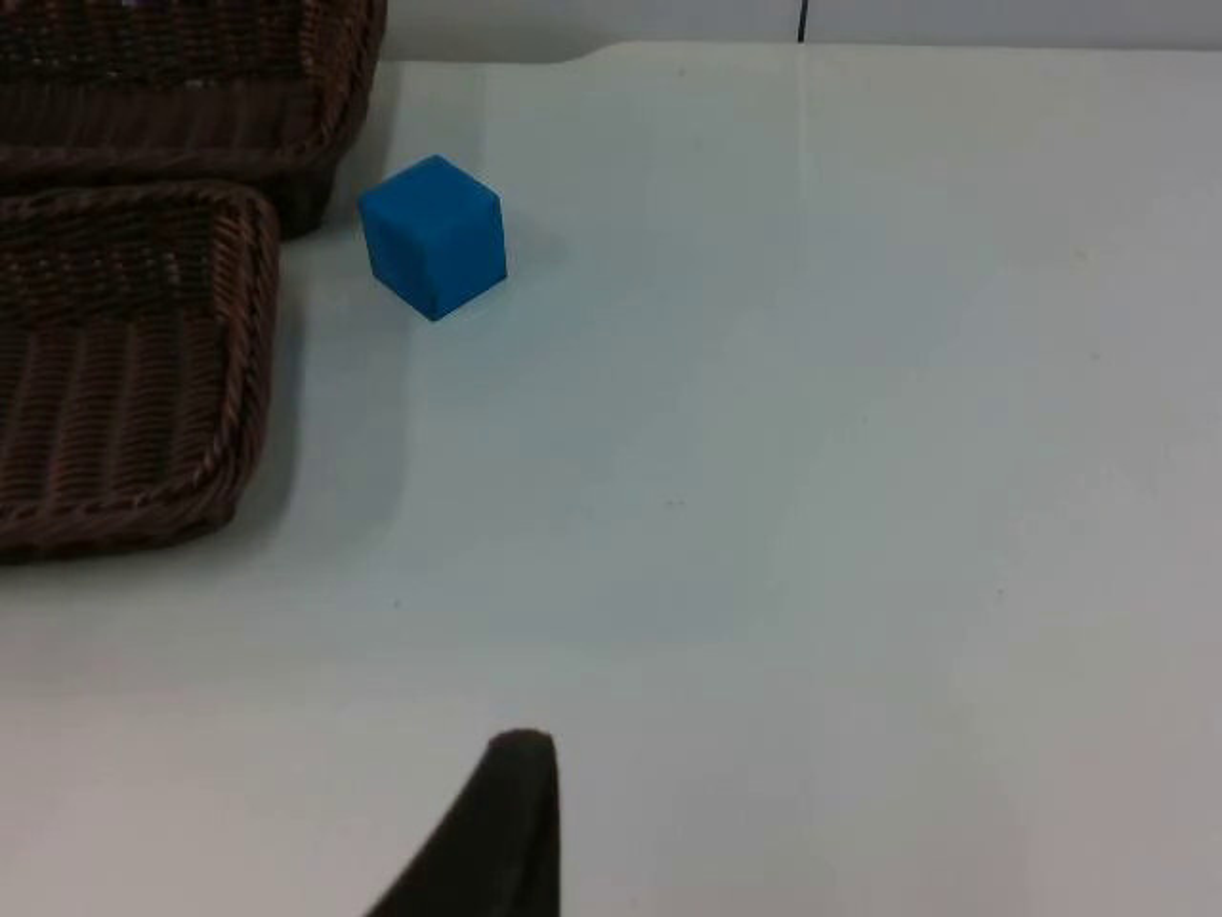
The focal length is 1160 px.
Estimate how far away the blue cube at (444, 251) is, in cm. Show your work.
True size ≈ 6.6 cm
Edges: (401, 174), (471, 297)
Apparent size = sqrt((471 - 401)^2 + (297 - 174)^2) = 142 px
Distance = focal length * true size / apparent size = 1160 * 6.6 / 142 = 53.9 cm
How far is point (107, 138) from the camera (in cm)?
63.9
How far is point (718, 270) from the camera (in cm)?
59.3
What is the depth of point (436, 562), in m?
0.48
